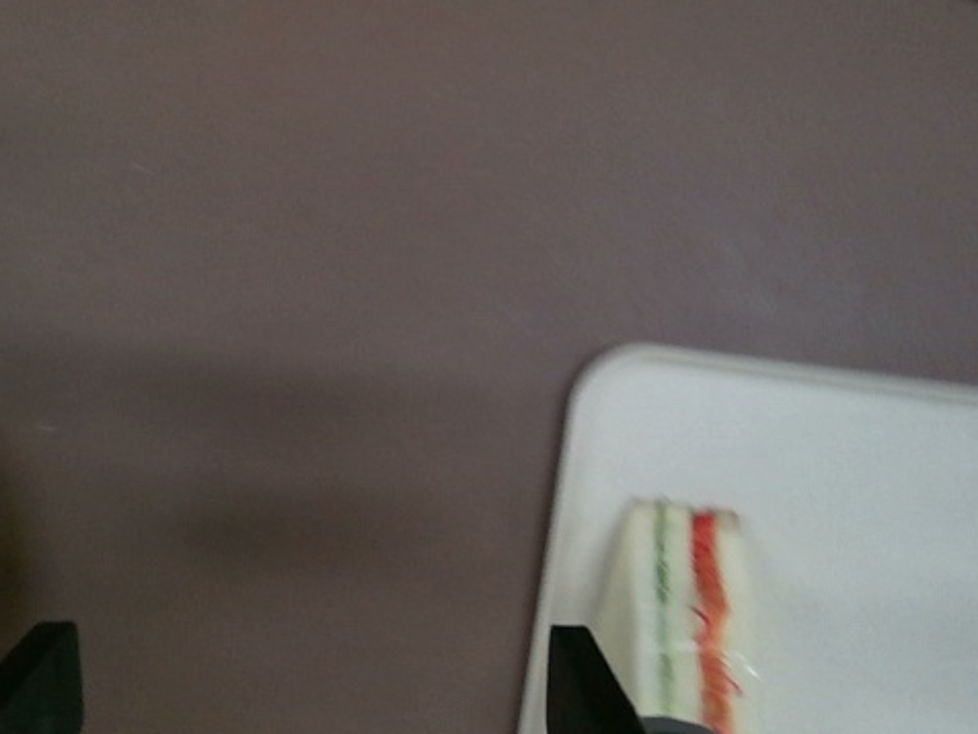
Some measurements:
Need the left-right offset of the tray at <890, 494> wrt the fingertips.
Answer: right: 0.247 m
